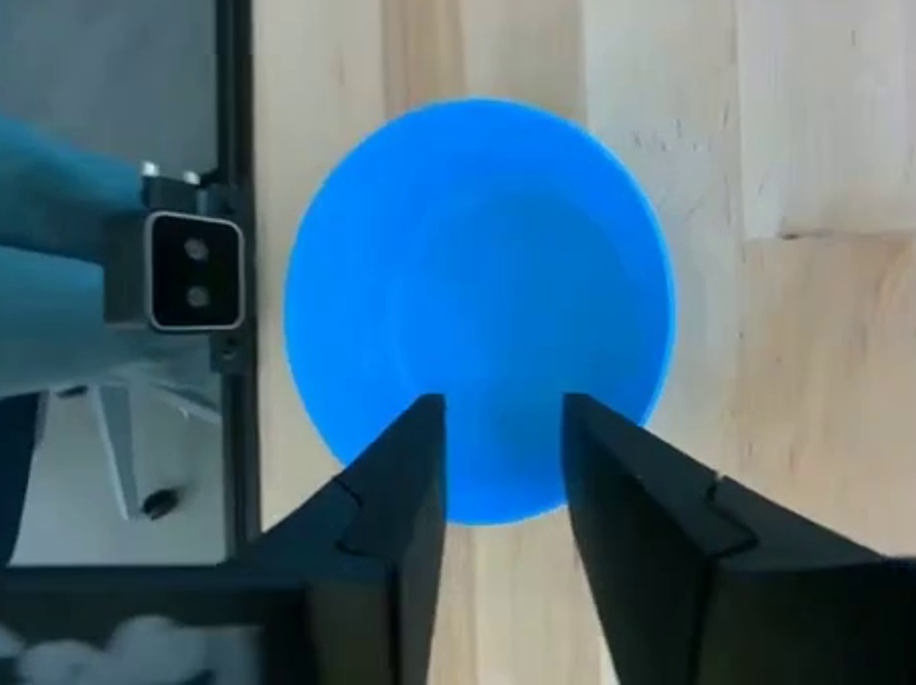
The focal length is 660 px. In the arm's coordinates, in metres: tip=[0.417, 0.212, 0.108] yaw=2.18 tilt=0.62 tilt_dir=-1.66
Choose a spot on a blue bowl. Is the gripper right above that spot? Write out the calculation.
Blue bowl: pixel (480, 291)
Going straight down, the gripper lands at: (633, 392)
Gap right in the picture: about -0.058 m
Gap up in the picture: about 0.030 m
Picture right, in the arm's axes = (cos(yaw), sin(yaw)) = (cos(2.18), sin(2.18)) = (-0.572, 0.820)
Picture up, in the arm's axes = (-sin(yaw), cos(yaw)) = (-0.820, -0.572)
Move = gap right * picture right + gap up * picture up = -0.058 * (-0.572, 0.820) + 0.030 * (-0.820, -0.572) = (0.009, -0.065) m
New position = tip + move = (0.417, 0.212) + (0.009, -0.065) = (0.426, 0.147) m
Length of the move = sqrt(0.009^2 + (-0.065)^2) = 0.066 m
Lined up (within 0.02 m)? 0.066 >= 0.02, so no
